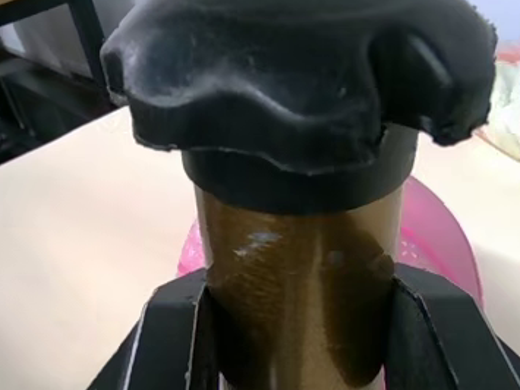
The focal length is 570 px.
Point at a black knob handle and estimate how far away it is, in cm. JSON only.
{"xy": [290, 66], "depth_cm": 5.9}
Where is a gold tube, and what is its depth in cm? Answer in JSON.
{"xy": [298, 283], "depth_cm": 7.4}
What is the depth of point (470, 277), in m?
0.288
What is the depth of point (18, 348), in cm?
47.0
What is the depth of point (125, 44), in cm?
6.4
